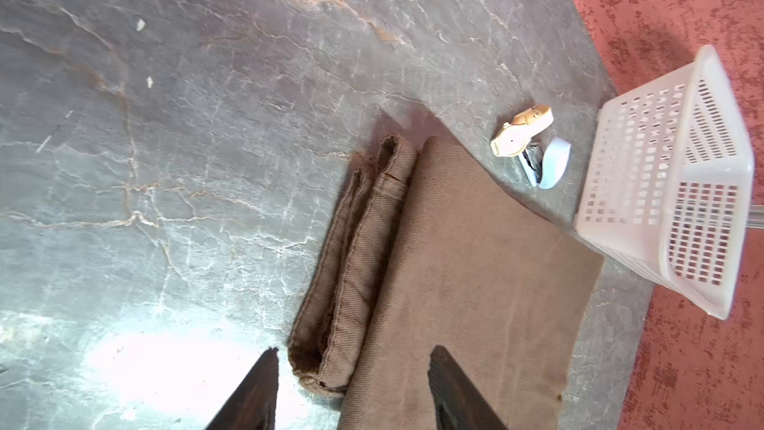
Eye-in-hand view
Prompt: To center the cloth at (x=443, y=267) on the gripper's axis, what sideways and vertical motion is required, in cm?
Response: right: 7.5 cm, then down: 6.2 cm

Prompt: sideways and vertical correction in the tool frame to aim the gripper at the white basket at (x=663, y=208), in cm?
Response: right: 33.6 cm, then down: 5.7 cm

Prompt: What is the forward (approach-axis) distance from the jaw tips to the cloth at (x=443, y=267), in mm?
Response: around 123 mm

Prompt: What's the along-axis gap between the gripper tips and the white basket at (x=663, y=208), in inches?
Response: around 8.1 in

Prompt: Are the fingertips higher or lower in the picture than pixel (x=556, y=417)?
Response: higher

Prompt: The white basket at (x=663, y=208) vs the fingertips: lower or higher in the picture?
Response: higher

